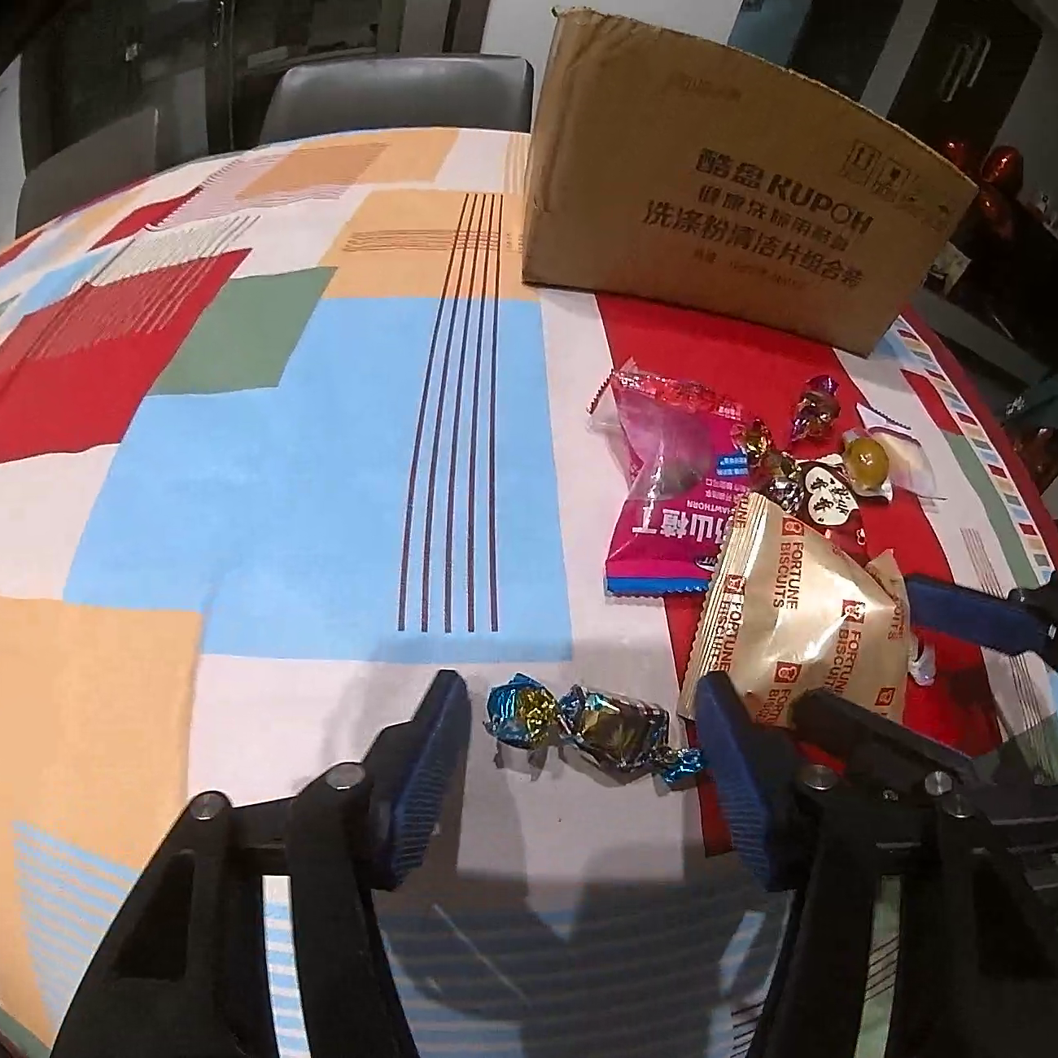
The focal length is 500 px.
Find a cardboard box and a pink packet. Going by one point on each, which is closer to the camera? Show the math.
Cardboard box: at (697, 174), depth ≈ 17.8 cm
Pink packet: at (688, 472), depth ≈ 15.4 cm
Compare the depths: 15.4 < 17.8
Closer: pink packet
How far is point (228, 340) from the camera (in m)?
0.178
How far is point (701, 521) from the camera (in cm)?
15.1
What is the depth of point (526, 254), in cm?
21.8
